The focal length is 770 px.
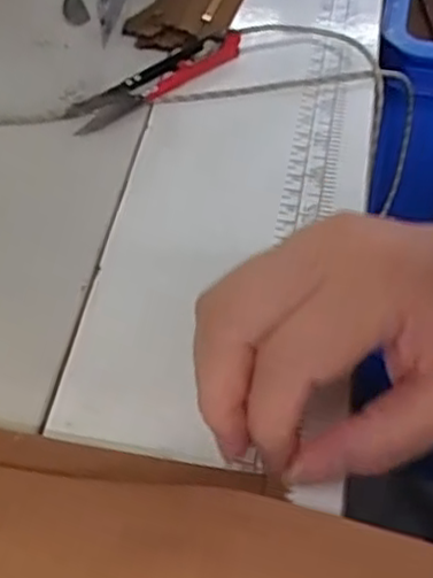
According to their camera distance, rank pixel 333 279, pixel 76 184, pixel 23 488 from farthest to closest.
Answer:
1. pixel 76 184
2. pixel 23 488
3. pixel 333 279

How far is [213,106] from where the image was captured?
0.399 meters

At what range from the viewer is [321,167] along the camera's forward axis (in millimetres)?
372

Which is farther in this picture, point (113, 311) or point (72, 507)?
point (113, 311)

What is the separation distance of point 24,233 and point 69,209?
25mm

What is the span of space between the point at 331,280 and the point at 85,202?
160 millimetres

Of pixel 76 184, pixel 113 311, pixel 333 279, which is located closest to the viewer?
pixel 333 279

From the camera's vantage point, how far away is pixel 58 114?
392mm

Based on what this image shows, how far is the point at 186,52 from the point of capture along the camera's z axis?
0.417 metres

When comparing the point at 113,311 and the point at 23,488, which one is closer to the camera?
the point at 23,488

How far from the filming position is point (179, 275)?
1.080 feet

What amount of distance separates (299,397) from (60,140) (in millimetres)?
213

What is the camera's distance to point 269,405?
0.232 metres

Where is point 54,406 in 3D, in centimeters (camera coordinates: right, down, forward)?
(-6.2, 4.5, 29.0)

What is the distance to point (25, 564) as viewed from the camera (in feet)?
0.807

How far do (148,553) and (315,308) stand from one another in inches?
3.72

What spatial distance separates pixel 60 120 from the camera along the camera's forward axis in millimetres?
392

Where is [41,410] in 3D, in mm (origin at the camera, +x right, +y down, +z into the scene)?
(-66, 46, 289)

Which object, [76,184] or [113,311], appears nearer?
[113,311]

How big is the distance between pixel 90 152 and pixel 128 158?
19mm

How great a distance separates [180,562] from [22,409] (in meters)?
0.089

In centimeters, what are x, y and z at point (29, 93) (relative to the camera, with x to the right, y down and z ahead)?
(-9.3, -9.7, 38.1)

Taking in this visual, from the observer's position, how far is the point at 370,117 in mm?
399
